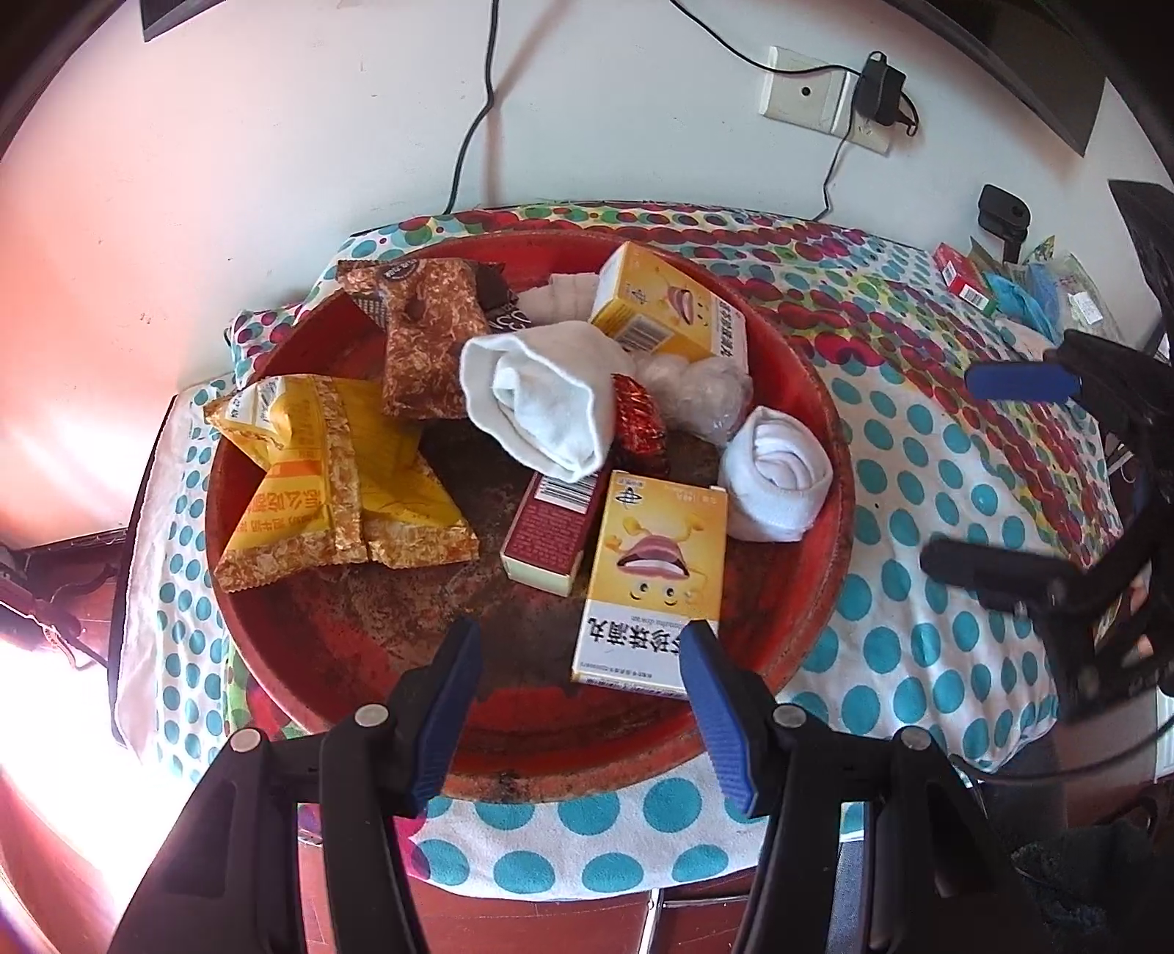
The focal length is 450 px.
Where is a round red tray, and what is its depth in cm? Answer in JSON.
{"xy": [328, 641], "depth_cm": 17.7}
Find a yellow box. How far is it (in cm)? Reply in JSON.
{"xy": [658, 568], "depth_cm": 16.9}
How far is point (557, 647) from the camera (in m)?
0.183
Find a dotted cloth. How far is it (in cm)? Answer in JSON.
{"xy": [907, 650], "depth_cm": 18.0}
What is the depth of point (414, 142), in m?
0.290
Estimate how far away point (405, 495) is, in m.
0.172
